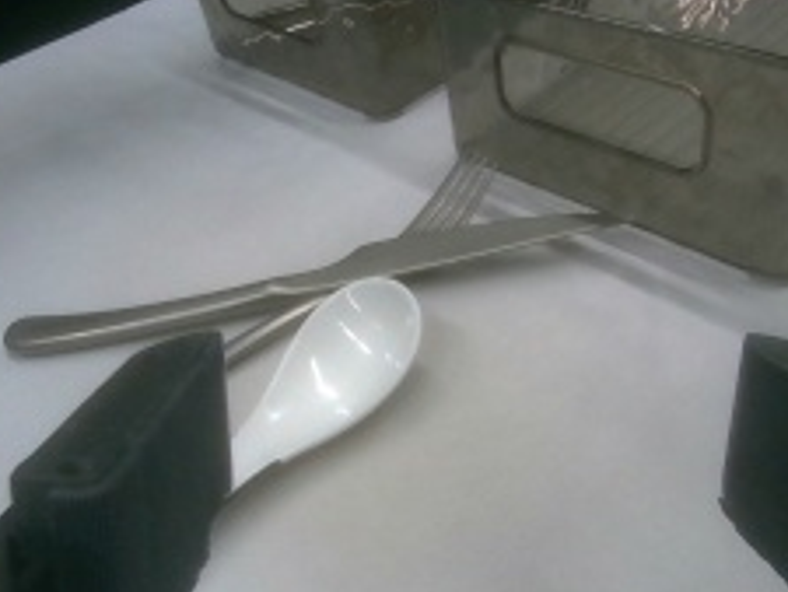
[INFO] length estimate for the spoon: 67mm.
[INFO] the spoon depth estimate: 239mm.
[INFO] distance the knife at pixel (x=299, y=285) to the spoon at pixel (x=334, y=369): 47mm.
